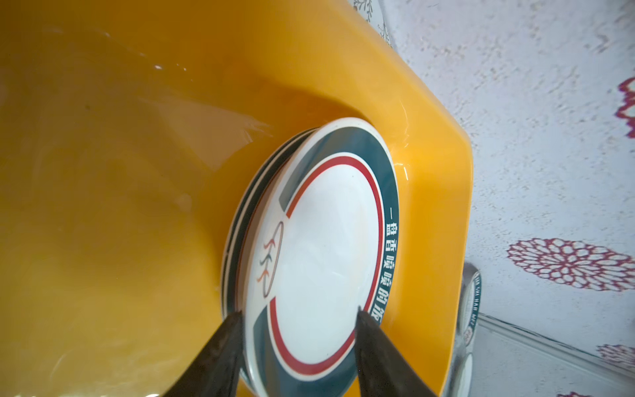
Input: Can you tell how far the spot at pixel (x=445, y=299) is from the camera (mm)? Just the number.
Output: 240
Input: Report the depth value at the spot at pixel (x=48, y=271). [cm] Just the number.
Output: 9
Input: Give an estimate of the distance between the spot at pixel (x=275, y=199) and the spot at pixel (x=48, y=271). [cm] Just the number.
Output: 9
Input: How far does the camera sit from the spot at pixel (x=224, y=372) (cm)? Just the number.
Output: 7
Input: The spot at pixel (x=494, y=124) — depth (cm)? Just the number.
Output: 30
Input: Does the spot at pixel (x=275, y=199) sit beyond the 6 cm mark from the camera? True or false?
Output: True.
